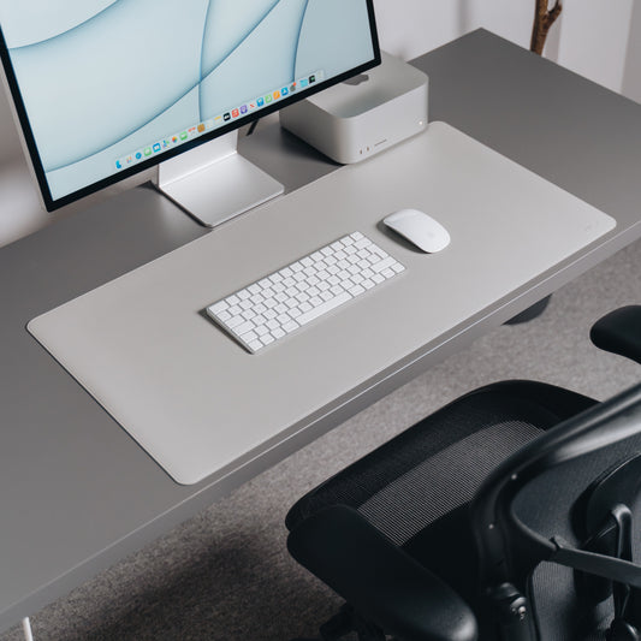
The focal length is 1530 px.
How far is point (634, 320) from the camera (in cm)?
226.8
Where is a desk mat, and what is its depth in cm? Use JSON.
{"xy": [336, 349], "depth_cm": 218.0}
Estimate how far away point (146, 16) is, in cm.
221.4
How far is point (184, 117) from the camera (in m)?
2.32
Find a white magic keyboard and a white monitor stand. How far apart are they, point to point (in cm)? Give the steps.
White magic keyboard: at (303, 290), depth ≈ 226.0 cm
White monitor stand: at (215, 182), depth ≈ 245.9 cm
Offset across the image ≈ 22.8 cm
Depth offset = 245.9 - 226.0 = 19.9 cm
Distance = √(offset across the image² + depth offset²) = √(22.8² + 19.9²) = 30.3 cm
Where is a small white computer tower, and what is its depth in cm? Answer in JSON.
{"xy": [363, 112], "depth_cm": 247.9}
